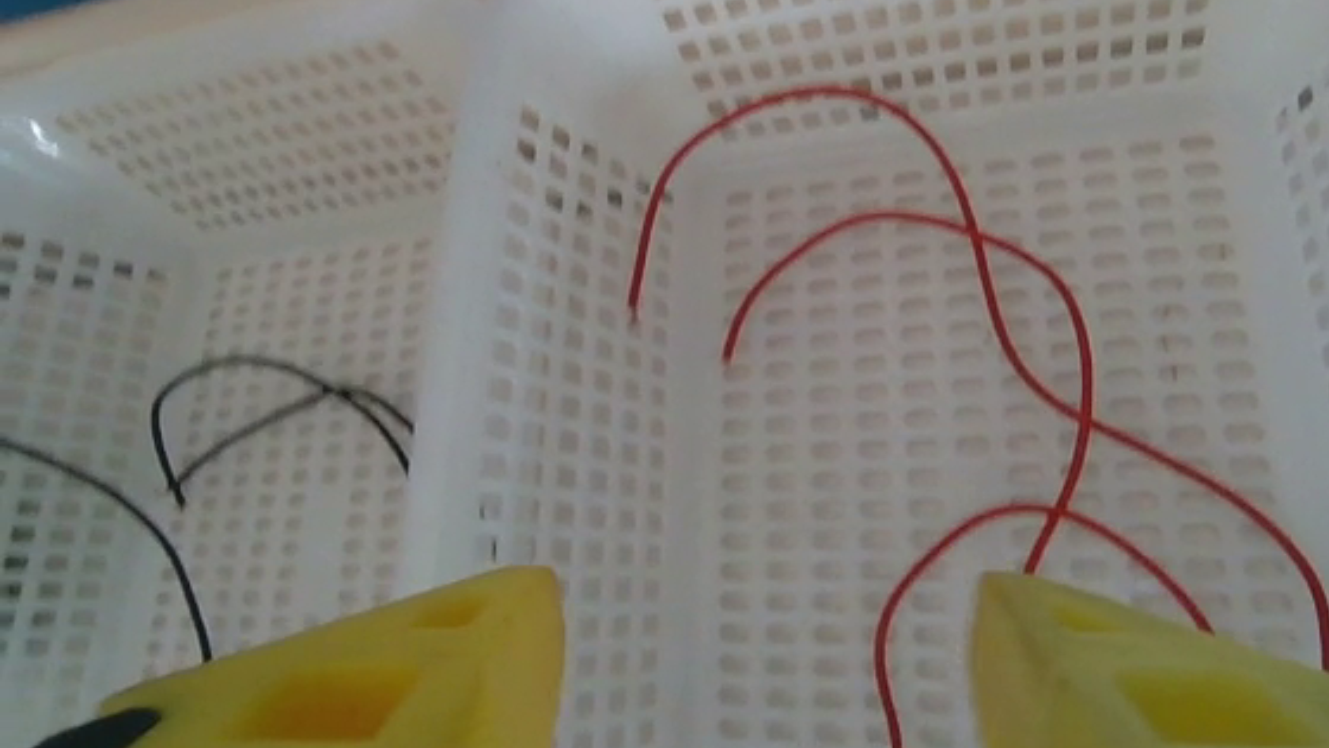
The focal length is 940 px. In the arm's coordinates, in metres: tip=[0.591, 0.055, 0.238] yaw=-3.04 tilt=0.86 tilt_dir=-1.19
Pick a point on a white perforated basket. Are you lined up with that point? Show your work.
White perforated basket: at (1199, 29)
Where the gripper would land, going straight down: (974, 619)
Gap right in the picture ~ 0.084 m
Gap up in the picture ~ 0.171 m
Picture right, in the arm's axes = (cos(yaw), sin(yaw)) = (cos(-3.04), sin(-3.04)) = (-0.995, -0.101)
Picture up, in the arm's axes = (-sin(yaw), cos(yaw)) = (0.101, -0.995)
Move = gap right * picture right + gap up * picture up = 0.084 * (-0.995, -0.101) + 0.171 * (0.101, -0.995) = (-0.066, -0.179) m
New position = tip + move = (0.591, 0.055) + (-0.066, -0.179) = (0.525, -0.124) m
Length of the move = sqrt((-0.066)**2 + (-0.179)**2) = 0.191 m
Lined up (within 0.02 m)? 0.191 >= 0.02, so no
